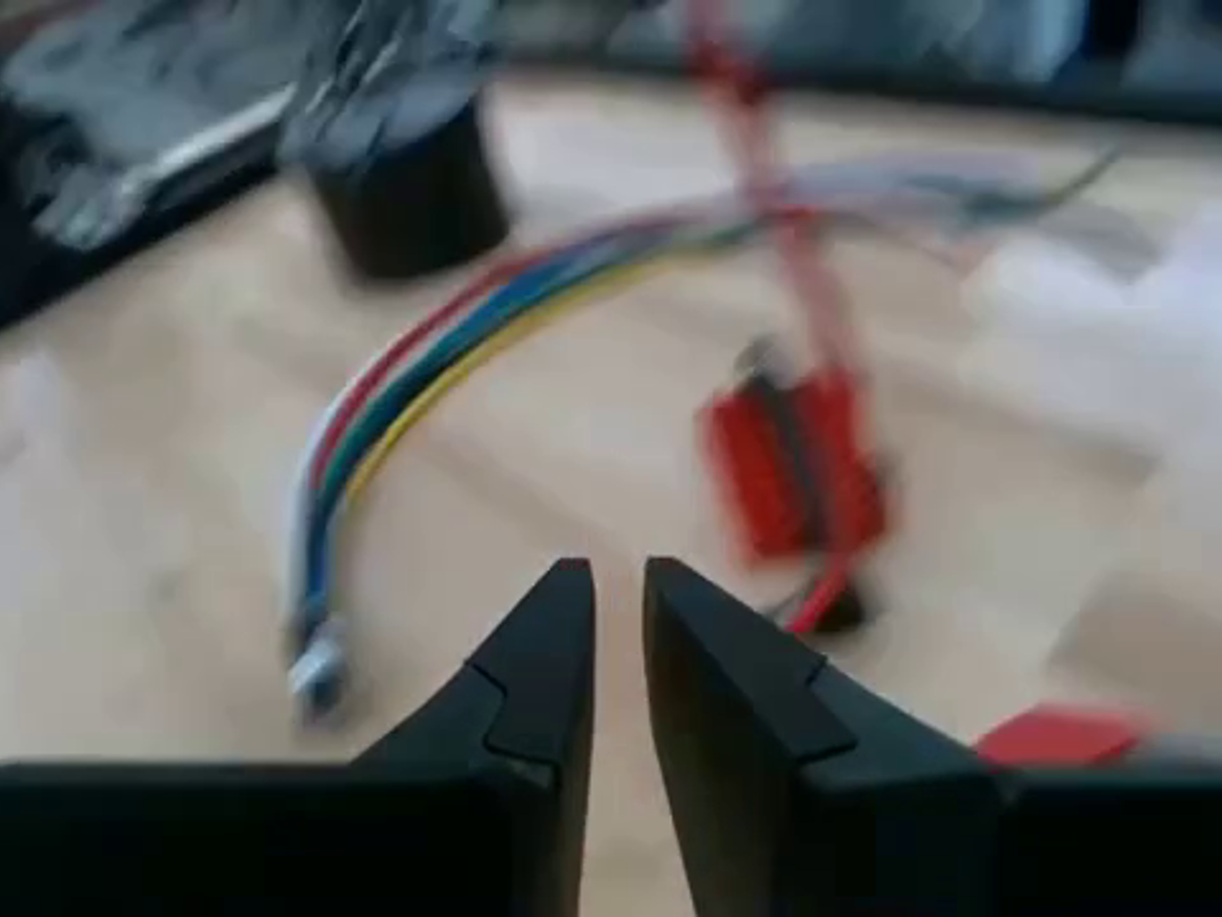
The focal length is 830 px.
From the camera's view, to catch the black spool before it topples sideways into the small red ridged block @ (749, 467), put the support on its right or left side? Right.
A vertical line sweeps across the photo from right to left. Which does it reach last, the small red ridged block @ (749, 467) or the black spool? The black spool.
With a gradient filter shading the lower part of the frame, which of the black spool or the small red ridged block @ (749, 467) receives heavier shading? The small red ridged block.
